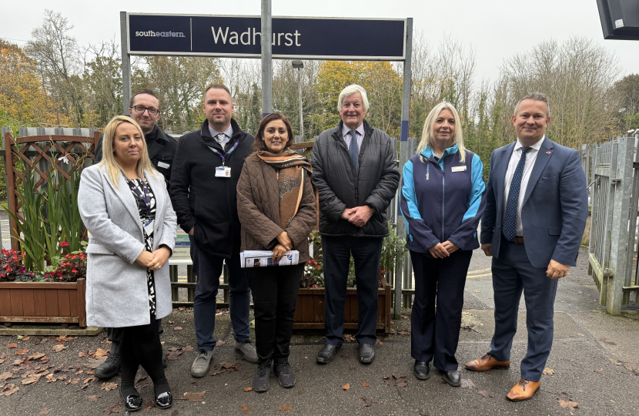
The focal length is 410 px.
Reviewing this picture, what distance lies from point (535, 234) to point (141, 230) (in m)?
2.69

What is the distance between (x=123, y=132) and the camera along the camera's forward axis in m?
2.71

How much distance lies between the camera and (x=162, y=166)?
11.6 feet

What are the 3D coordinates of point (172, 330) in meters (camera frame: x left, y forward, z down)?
(1.49, 4.17, 1.24)

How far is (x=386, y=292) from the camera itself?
395 centimetres

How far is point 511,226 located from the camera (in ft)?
9.96

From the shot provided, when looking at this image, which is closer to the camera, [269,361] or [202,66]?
[269,361]

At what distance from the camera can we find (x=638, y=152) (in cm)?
442

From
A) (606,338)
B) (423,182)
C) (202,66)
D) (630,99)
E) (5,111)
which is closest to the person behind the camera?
(423,182)

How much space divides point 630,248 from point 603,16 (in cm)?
260

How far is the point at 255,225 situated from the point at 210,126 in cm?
102

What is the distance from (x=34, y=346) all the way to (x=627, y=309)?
6.15m

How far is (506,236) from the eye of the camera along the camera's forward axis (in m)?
3.07

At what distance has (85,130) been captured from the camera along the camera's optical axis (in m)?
4.74

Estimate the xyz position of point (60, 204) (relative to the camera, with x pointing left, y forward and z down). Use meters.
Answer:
(2.62, 4.17, -0.04)

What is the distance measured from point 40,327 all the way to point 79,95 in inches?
1029

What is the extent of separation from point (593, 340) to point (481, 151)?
22.1 metres

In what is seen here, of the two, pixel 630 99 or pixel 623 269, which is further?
pixel 630 99

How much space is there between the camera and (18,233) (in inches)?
172

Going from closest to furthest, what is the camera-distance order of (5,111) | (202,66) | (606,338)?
(606,338), (5,111), (202,66)

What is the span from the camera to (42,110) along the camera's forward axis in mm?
26594

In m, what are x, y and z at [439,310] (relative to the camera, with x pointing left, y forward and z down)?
(-0.93, 3.20, 0.80)
